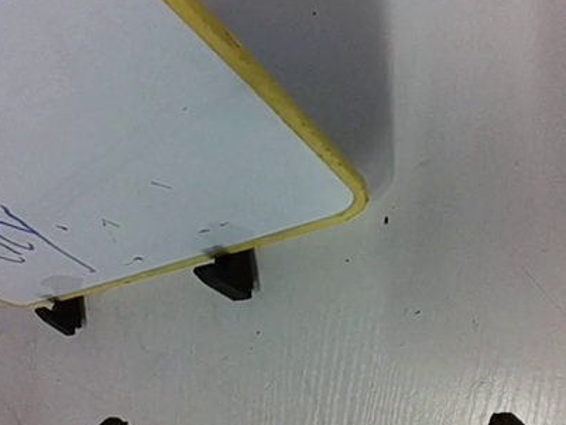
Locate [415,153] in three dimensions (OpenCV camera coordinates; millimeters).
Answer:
(61, -27, 216)

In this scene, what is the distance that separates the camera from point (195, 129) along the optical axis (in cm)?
15.9

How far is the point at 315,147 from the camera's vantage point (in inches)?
6.60

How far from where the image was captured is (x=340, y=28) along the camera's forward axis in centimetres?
24.0

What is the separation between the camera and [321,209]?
0.20 m

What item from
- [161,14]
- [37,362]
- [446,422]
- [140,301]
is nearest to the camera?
[161,14]

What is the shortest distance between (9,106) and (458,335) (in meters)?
0.20

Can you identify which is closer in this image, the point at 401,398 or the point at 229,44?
the point at 229,44

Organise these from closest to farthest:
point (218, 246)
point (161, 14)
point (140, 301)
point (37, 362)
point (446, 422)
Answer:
point (161, 14)
point (446, 422)
point (218, 246)
point (140, 301)
point (37, 362)

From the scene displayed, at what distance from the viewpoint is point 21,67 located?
0.13m

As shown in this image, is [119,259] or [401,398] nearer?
[401,398]

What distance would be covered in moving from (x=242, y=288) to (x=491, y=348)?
125mm

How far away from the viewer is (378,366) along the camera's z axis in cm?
21.8

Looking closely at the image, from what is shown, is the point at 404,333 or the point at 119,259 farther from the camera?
the point at 119,259

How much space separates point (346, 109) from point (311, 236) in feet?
0.21

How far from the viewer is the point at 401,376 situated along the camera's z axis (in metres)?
0.21

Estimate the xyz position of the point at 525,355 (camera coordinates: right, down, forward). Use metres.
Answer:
(0.103, 0.062, 0.184)

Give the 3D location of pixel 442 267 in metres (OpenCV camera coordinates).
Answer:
(0.070, 0.025, 0.206)

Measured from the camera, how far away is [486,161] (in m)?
0.20

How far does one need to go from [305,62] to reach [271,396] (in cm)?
17.8

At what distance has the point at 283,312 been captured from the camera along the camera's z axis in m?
0.25

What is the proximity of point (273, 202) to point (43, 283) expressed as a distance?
18.8 centimetres

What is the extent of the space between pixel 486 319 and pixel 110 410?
259 mm
